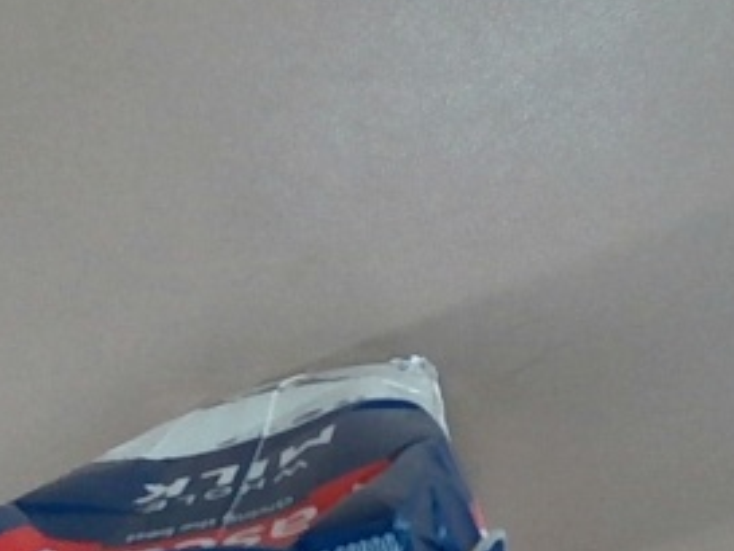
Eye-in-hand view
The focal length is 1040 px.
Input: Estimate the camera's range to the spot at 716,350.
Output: Depth: 30.0 centimetres.
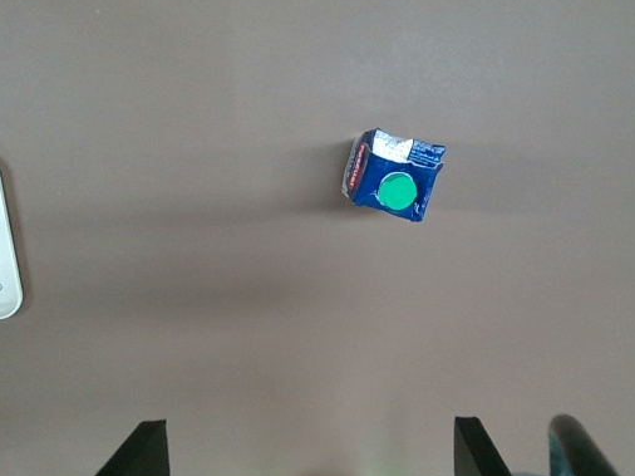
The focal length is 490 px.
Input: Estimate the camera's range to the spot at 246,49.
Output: Depth: 58.8 centimetres.
